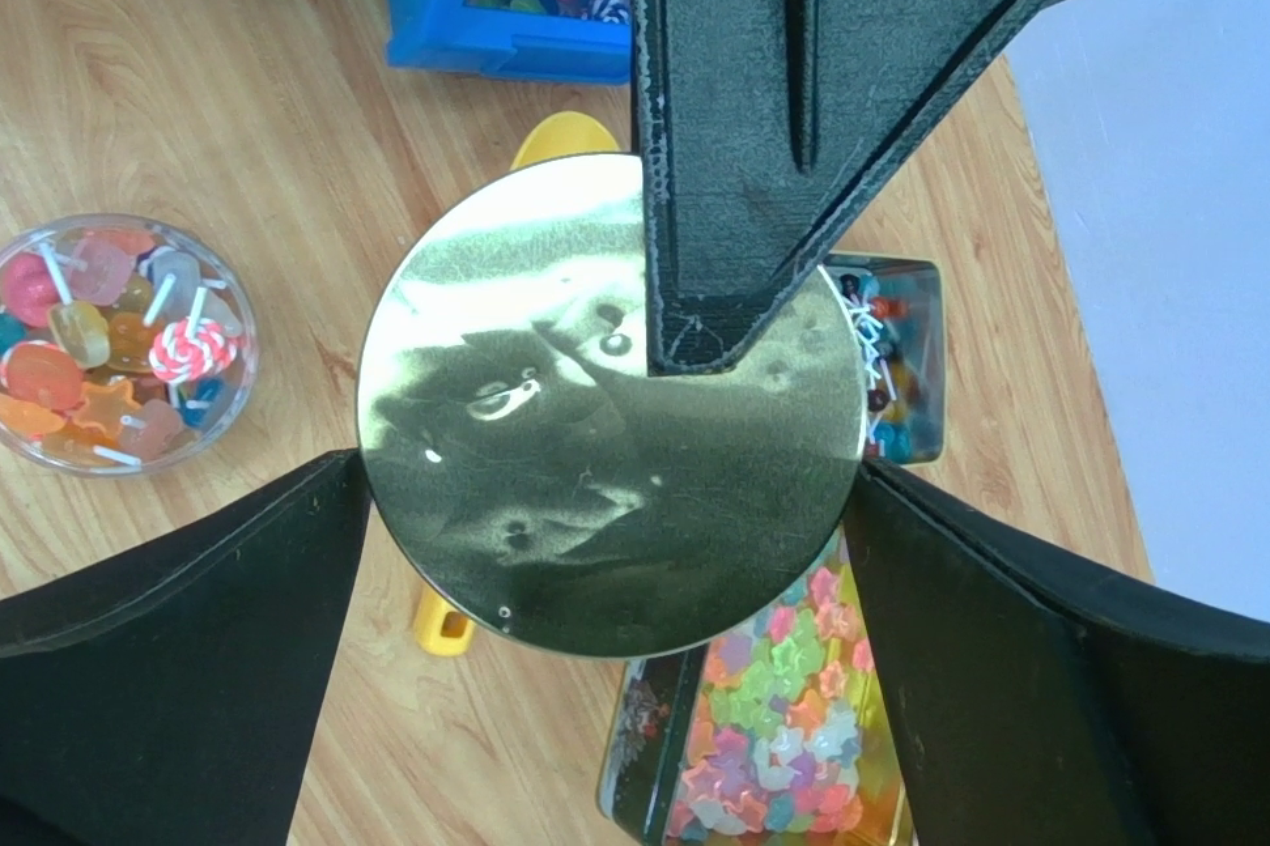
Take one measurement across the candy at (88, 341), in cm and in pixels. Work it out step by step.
True span ≈ 2.2 cm
Edges: (60, 303), (105, 363)
Span in the image = sqrt((105 - 60)^2 + (363 - 303)^2) = 75 px
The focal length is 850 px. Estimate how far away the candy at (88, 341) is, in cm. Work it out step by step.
Depth = focal length * true span / span in the image = 850 * 2.2 / 75 = 24.9 cm
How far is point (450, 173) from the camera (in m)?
0.37
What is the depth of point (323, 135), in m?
0.35
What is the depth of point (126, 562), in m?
0.10
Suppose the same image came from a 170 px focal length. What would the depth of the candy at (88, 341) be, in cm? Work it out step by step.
Depth = focal length * true span / span in the image = 170 * 2.2 / 75 = 5.0 cm
